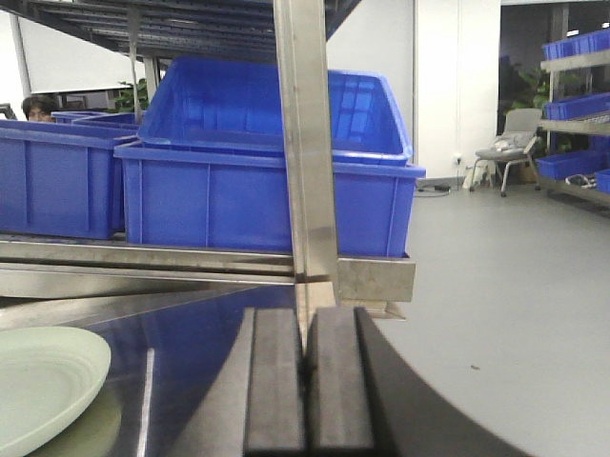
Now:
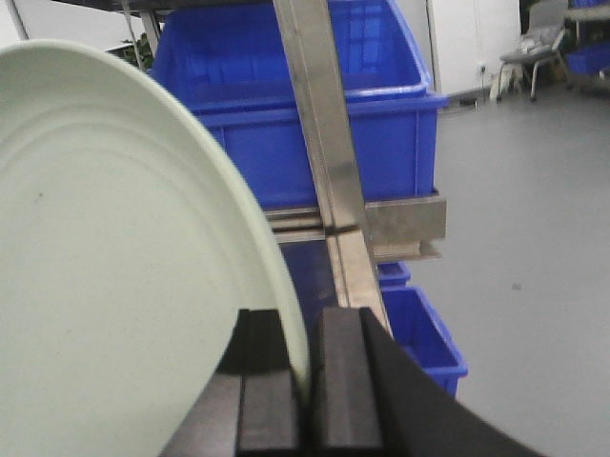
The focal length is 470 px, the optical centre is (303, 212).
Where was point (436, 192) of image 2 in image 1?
[406, 257]
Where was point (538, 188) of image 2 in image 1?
[501, 278]
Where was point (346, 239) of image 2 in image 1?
[315, 287]
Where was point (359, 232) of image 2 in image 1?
[329, 283]
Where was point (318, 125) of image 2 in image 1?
[303, 175]
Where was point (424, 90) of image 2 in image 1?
[405, 161]
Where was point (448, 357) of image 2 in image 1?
hidden
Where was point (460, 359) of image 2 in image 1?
hidden
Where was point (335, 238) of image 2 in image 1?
[305, 285]
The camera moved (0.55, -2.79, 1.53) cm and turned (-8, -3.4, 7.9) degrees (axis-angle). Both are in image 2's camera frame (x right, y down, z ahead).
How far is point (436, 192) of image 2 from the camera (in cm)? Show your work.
Match in image 1: (406, 257)
Lens distortion: small
With the camera's turn undone = (406, 257) rotated by (8, 3.4, -7.9) degrees = (436, 175)
Parallax in y = 175 - 192 = -17 px
Pixels from centre = 175 - 212 = -37 px
Depth = (focal length × move down - pixels from centre × move ahead) / parallax = (470 × (-2.79) - (-37) × 1.53) / (-17) = (-1311.3 - (-56.61)) / (-17) = -1254.69 / (-17) = 73.8 cm
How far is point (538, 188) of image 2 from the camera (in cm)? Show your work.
Match in image 1: (501, 278)
Lens distortion: small
With the camera's turn undone = (501, 278) rotated by (8, 3.4, -7.9) degrees = (536, 183)
Parallax in y = 183 - 188 = -5 px, too small to triangulate
Estimated depth ≈ 231.5 cm
